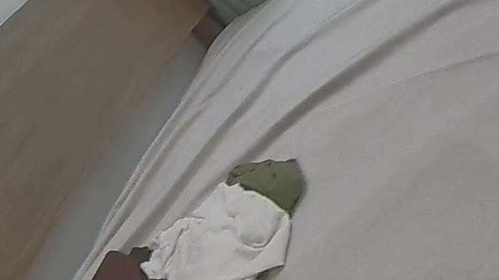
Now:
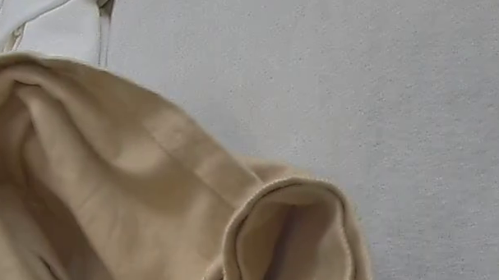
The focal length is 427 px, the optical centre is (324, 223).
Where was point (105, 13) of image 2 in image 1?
out of view
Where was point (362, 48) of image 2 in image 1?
out of view
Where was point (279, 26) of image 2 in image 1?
out of view
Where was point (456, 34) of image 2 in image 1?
out of view
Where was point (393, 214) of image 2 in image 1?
out of view
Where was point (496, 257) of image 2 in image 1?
out of view
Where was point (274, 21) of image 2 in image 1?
out of view
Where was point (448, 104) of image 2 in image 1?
out of view
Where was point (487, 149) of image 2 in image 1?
out of view
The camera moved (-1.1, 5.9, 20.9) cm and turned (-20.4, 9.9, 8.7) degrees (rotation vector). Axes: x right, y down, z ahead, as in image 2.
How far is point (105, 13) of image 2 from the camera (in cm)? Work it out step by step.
In image 1: out of view, so can't triangulate
Depth ≈ 23.8 cm
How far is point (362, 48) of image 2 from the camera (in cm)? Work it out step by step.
In image 1: out of view, so can't triangulate
Depth ≈ 13.6 cm
